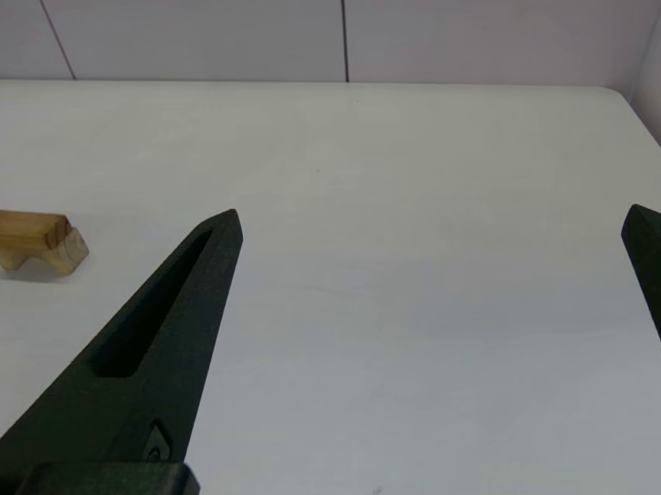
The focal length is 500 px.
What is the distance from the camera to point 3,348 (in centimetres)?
36.7

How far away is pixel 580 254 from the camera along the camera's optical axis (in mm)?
392

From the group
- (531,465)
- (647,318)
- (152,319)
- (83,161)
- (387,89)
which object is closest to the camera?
(152,319)

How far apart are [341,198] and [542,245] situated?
191mm

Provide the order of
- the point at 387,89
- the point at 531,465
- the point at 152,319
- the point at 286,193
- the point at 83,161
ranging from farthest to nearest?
the point at 387,89, the point at 83,161, the point at 286,193, the point at 531,465, the point at 152,319

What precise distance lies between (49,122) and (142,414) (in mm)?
683

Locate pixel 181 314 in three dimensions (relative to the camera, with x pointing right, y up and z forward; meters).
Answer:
(-0.026, -0.012, 0.090)

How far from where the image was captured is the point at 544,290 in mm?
365

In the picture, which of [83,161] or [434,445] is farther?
[83,161]

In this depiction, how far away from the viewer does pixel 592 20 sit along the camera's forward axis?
571 millimetres

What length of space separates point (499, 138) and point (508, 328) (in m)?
0.29

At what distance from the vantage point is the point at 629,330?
32.9 centimetres

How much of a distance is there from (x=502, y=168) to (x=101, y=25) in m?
0.54

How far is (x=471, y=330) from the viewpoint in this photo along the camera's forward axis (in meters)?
0.34

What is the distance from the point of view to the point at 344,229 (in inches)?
17.40

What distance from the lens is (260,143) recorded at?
57.7 centimetres

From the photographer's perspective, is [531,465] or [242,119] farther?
[242,119]

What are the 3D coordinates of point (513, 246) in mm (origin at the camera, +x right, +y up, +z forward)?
(156, 1, 406)

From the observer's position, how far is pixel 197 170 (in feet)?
1.77

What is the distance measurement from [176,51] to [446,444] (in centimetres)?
60.3

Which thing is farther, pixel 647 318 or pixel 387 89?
pixel 387 89

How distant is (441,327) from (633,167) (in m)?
0.31

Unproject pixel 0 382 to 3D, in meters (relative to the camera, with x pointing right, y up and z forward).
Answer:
(-0.212, -0.088, 0.344)
